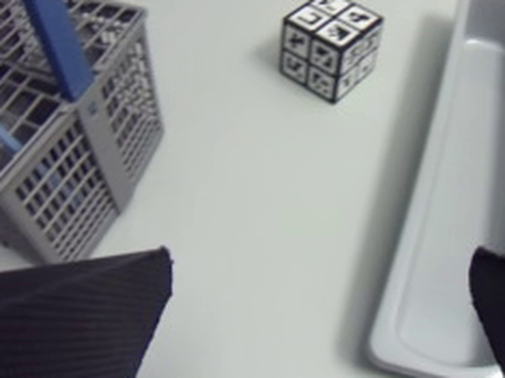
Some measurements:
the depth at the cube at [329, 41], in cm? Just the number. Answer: 37
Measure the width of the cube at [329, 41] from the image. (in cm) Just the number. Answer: 9
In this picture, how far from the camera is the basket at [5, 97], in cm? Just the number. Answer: 24
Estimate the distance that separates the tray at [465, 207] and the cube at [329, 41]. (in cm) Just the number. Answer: 16
